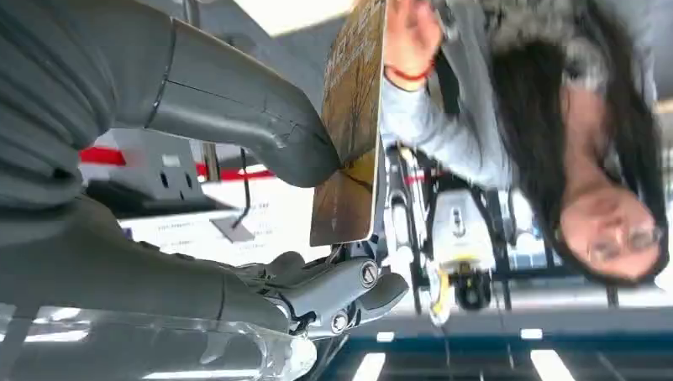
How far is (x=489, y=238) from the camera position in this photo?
1.74 metres

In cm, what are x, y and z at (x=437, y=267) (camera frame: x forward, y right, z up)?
(181.9, 50.4, -38.6)

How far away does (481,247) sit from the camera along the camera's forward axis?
1.75 meters

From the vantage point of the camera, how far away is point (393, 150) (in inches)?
80.07

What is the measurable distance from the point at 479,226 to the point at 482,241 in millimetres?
73

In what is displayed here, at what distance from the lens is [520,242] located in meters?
1.75

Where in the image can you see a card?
(351,135)

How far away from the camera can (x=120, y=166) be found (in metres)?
1.05

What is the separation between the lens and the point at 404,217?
1.93 m

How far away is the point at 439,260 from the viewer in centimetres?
180.7

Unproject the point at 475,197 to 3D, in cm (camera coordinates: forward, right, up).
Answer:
(177.2, 67.3, -3.6)

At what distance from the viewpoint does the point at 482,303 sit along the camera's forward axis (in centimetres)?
187.8

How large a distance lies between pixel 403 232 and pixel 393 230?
5.4 cm
